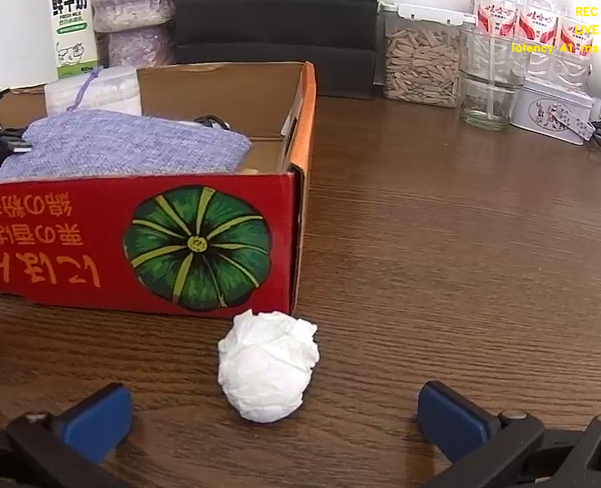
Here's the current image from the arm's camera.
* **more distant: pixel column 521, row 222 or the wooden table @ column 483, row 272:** Pixel column 521, row 222
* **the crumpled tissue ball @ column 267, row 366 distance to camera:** 5.7 in
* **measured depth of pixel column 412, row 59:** 19.6 in
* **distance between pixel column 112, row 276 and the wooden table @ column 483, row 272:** 7.5 in
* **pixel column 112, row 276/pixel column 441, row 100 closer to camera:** Pixel column 112, row 276
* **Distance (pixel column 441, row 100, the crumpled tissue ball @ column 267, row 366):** 18.9 in
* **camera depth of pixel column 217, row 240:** 6.5 in
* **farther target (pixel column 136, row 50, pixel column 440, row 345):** Pixel column 136, row 50
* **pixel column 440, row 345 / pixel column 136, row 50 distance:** 22.3 in
